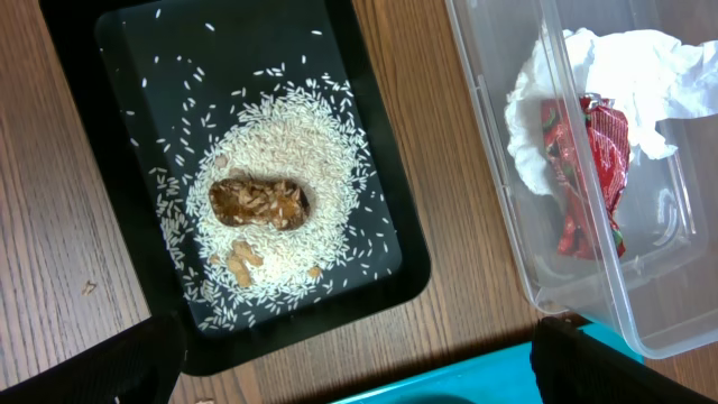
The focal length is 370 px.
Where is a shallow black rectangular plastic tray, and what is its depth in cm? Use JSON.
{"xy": [220, 349], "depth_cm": 26.6}
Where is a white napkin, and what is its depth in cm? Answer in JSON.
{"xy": [634, 66], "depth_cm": 29.5}
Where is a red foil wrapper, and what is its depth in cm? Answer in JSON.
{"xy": [607, 124], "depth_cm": 26.1}
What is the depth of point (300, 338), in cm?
26.1
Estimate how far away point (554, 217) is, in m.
0.30
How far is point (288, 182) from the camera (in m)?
0.27
